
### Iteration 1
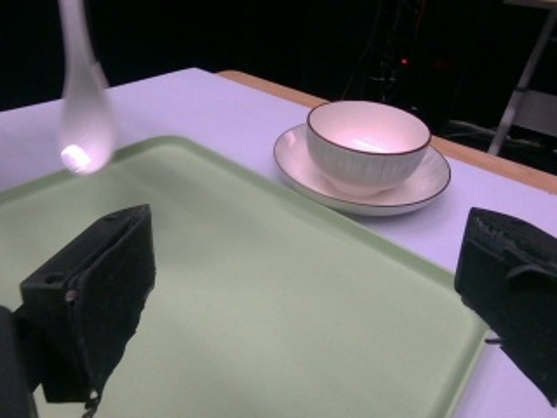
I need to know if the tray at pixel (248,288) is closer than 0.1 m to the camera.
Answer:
no
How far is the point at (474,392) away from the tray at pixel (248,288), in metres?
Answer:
0.155 m
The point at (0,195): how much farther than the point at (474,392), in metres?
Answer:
0.105 m more distance.
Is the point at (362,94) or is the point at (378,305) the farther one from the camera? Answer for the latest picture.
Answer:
My answer is the point at (362,94).

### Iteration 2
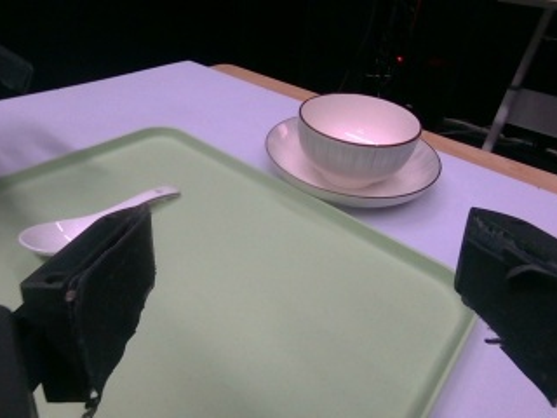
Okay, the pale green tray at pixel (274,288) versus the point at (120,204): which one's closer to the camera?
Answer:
It's the pale green tray at pixel (274,288).
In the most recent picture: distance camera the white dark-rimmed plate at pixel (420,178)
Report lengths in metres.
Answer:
0.374 m or so.
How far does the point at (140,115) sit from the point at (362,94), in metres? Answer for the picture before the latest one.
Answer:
Somewhere around 1.608 m.
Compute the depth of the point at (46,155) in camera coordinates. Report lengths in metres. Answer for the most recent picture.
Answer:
It's roughly 0.391 m from the lens.
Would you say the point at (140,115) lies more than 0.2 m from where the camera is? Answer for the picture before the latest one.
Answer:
yes
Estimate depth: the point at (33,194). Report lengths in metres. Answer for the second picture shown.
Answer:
Its depth is about 0.333 m.
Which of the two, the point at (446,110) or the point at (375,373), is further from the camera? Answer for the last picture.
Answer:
Looks like the point at (446,110).
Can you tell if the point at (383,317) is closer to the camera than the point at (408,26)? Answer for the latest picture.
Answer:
yes
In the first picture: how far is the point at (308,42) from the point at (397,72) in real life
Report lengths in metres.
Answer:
It's about 0.482 m.
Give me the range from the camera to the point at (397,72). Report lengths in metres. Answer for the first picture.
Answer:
Roughly 1.939 m.
